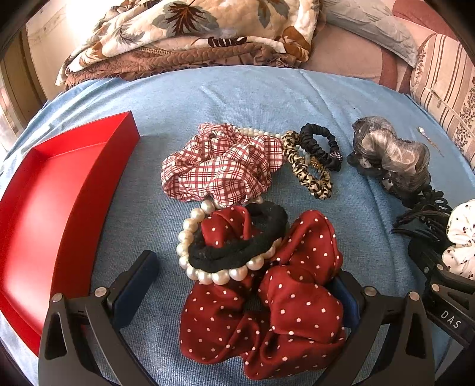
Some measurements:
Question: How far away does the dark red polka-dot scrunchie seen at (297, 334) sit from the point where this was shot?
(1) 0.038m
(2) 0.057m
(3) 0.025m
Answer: 2

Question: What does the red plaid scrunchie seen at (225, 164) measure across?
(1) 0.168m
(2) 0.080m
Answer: 2

